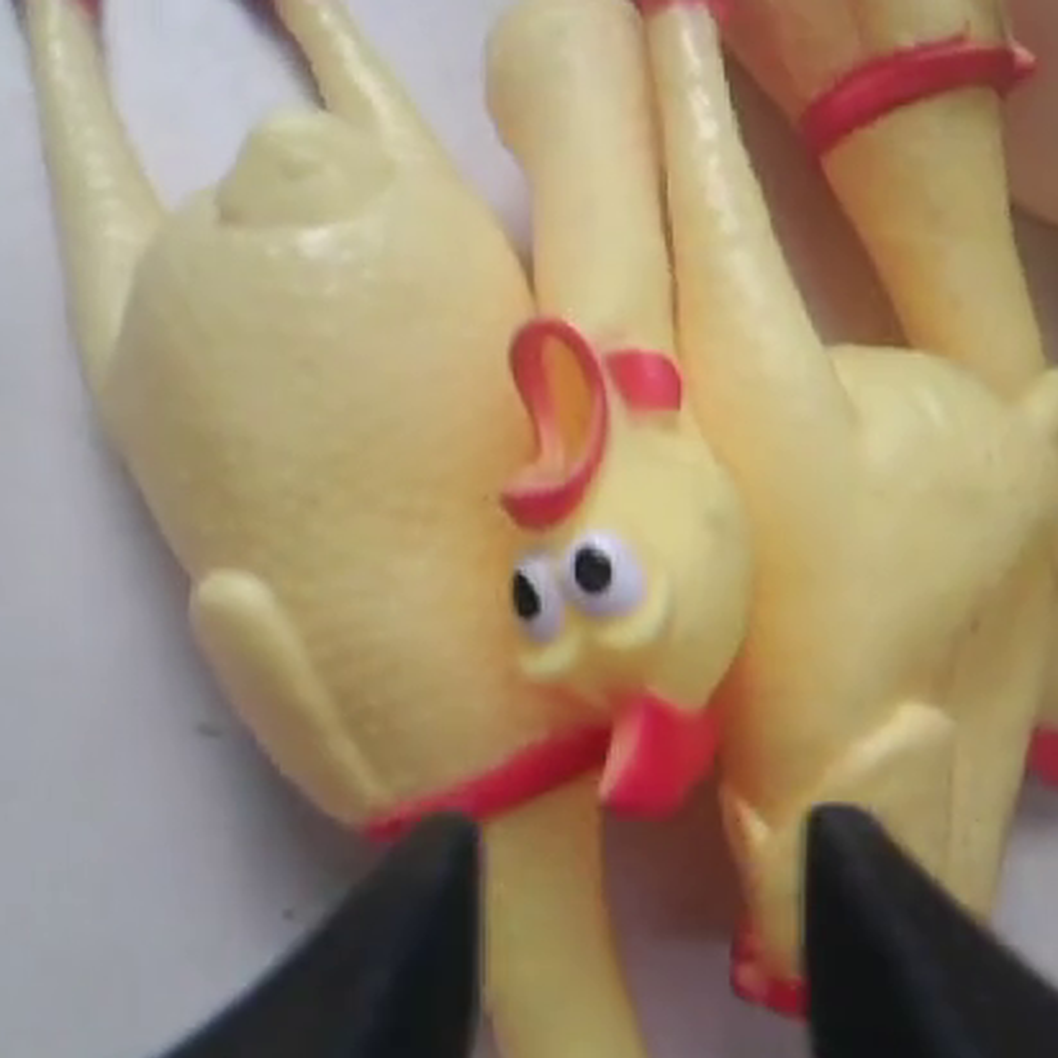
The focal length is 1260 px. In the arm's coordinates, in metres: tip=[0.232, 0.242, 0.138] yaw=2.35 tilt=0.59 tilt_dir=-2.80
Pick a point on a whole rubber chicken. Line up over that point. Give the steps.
Whole rubber chicken: pixel (296, 335)
Spot straight below the gripper: (427, 833)
Gap right in the picture ≈ -0.034 m
Gap up in the picture ≈ 0.078 m
Picture right, in the arm's axes = (cos(yaw), sin(yaw)) = (cos(2.35), sin(2.35)) = (-0.703, 0.711)
Picture up, in the arm's axes = (-sin(yaw), cos(yaw)) = (-0.711, -0.703)
Move = gap right × picture right + gap up × picture up = -0.034 × (-0.703, 0.711) + 0.078 × (-0.711, -0.703) = (-0.032, -0.079) m
Goal = tip + move = (0.232, 0.242) + (-0.032, -0.079) = (0.200, 0.163) m
Length of the move = √((-0.032)² + (-0.079)²) = 0.085 m
Lined up before moving (within 0.02 m)? 0.085 ≥ 0.02, so no
